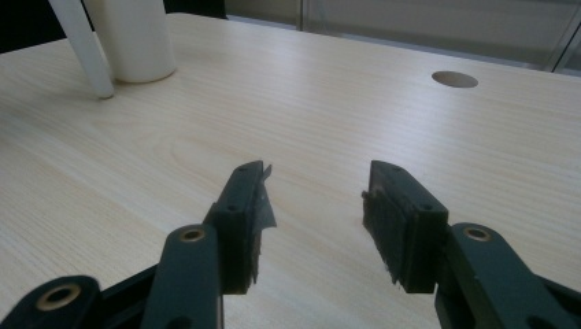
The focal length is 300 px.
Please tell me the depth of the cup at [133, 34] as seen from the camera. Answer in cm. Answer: 29.8 cm
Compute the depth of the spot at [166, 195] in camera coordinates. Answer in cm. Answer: 19.5 cm
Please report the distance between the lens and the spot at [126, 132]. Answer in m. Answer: 0.253 m
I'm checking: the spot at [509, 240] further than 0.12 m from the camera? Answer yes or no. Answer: Yes
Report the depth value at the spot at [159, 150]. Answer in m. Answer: 0.234 m
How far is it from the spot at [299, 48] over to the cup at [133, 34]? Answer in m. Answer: 0.216 m
